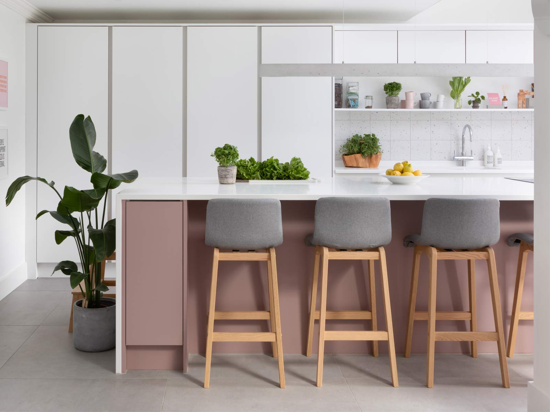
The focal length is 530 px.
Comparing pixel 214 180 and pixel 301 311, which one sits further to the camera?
pixel 214 180

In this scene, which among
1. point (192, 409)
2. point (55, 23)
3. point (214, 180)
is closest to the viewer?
point (192, 409)

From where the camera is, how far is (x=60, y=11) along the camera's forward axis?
5.18 m

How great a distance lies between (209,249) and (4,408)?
132 centimetres

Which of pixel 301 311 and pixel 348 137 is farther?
pixel 348 137

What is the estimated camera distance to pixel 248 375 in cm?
294

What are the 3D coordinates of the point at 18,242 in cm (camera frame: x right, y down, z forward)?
(-238, 34, 491)

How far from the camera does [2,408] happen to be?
2535 mm

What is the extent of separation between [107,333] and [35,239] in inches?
91.3

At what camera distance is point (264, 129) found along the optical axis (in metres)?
5.18

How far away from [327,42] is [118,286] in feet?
10.9

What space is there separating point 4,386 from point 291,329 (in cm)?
159

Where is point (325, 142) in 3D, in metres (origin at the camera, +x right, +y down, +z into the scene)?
(0.50, -0.63, 5.21)

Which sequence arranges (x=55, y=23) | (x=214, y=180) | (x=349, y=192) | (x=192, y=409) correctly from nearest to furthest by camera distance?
(x=192, y=409)
(x=349, y=192)
(x=214, y=180)
(x=55, y=23)

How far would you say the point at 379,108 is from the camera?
586cm

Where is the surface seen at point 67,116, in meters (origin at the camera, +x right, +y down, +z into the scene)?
(-2.01, -0.86, 5.11)

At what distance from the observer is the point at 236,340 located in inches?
112

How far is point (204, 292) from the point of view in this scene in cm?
321

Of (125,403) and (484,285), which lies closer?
(125,403)

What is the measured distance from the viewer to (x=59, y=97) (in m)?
5.09

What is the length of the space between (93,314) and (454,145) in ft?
14.2

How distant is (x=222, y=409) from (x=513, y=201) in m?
2.11

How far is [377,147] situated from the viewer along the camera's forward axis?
5531mm
